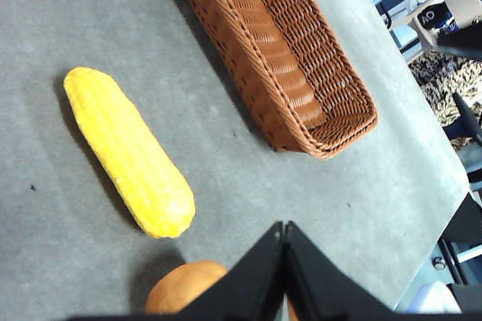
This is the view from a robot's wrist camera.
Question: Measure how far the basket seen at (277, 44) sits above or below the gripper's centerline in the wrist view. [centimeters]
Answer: Up: 1.8 centimeters

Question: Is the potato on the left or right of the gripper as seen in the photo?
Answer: Left

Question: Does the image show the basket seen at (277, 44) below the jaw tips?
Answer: Nope

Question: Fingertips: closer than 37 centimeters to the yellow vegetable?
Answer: Yep

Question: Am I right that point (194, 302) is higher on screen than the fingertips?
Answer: Nope

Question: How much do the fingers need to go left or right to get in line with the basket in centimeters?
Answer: Left: 0.8 centimeters

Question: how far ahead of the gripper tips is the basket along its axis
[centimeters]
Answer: 42.6 centimeters

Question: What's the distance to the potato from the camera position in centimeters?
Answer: 24.1 centimeters

